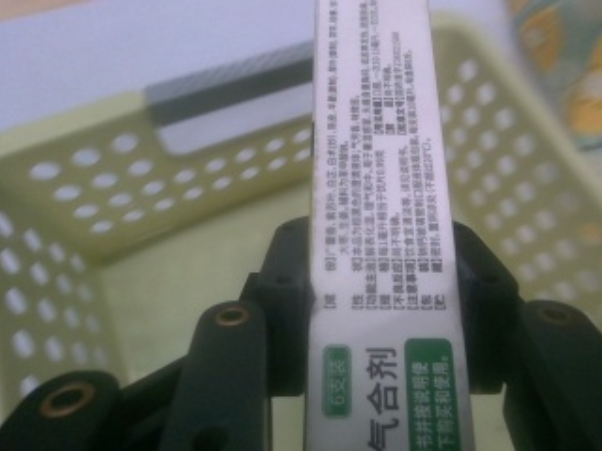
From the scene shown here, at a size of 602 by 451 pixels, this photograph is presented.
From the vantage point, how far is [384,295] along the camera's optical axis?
3.15 inches

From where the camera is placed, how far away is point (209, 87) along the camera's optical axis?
0.160 m

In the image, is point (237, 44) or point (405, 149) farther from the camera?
point (237, 44)

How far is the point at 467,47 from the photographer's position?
177 millimetres

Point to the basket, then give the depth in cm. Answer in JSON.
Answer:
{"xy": [47, 215], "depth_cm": 17.5}

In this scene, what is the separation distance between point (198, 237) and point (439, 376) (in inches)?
6.83

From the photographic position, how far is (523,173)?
0.172m

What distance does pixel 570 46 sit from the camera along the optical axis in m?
0.226

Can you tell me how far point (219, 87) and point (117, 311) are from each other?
12.3 cm

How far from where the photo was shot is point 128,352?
0.662 feet

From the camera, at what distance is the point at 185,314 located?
0.212m

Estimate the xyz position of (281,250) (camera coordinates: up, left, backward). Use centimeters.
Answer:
(-0.6, 0.4, -9.0)

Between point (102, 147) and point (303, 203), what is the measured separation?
0.105m

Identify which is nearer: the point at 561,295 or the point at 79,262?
the point at 561,295

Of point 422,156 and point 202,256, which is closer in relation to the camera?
point 422,156

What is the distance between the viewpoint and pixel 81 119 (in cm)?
15.2

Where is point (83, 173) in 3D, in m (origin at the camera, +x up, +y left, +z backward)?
(0.021, 0.086, -0.168)

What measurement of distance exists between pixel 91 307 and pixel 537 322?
19.0 cm
